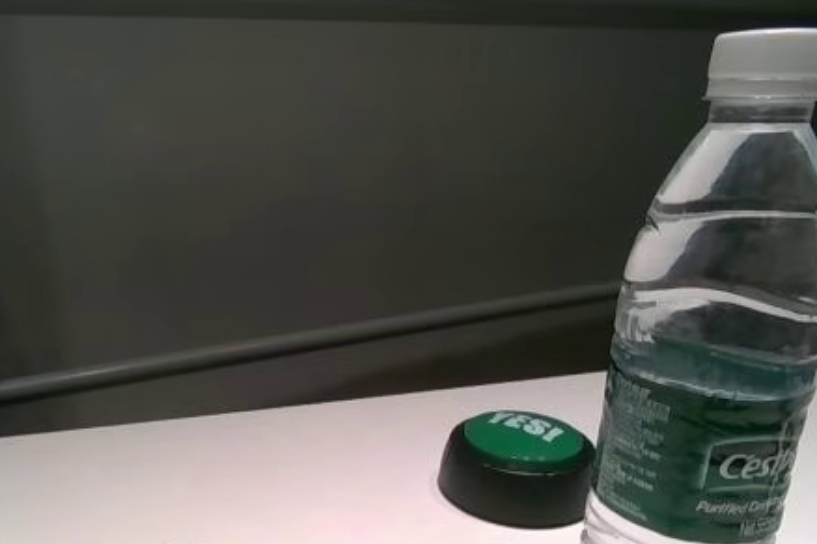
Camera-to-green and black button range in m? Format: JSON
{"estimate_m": 0.375}
